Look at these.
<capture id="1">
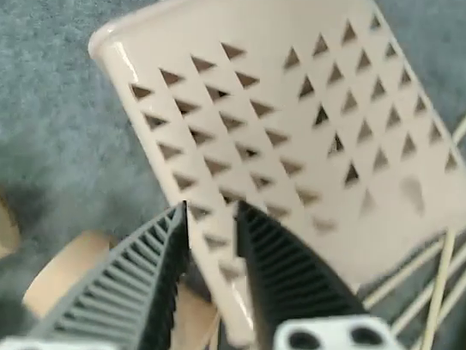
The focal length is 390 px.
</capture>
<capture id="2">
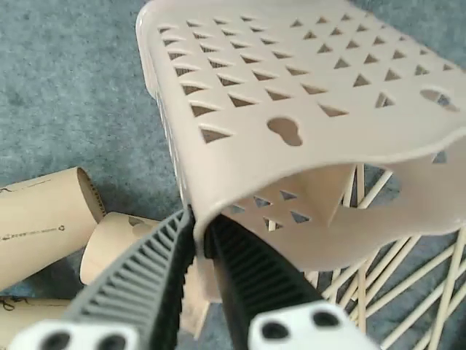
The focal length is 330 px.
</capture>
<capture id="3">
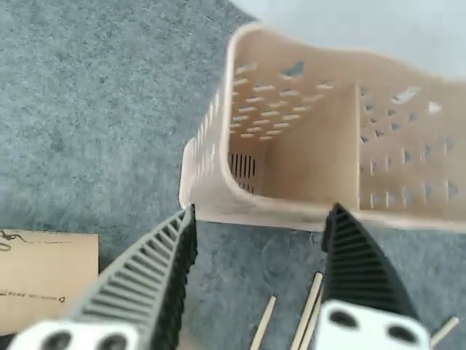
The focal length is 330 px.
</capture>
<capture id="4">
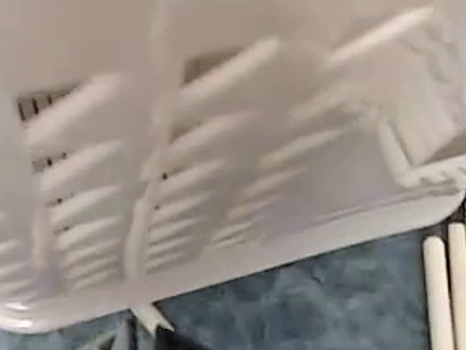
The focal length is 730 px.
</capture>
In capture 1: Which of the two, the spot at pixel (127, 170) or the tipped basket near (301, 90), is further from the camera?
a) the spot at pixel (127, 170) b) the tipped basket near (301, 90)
a)
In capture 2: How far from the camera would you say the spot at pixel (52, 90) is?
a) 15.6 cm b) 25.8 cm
b)
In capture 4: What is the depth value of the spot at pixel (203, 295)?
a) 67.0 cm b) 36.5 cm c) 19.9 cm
c)
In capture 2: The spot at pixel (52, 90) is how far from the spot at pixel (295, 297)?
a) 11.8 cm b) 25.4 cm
b)
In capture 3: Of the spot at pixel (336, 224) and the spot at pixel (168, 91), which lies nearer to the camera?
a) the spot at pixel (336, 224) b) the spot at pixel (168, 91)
a)
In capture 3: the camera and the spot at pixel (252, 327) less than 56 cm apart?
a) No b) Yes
b)
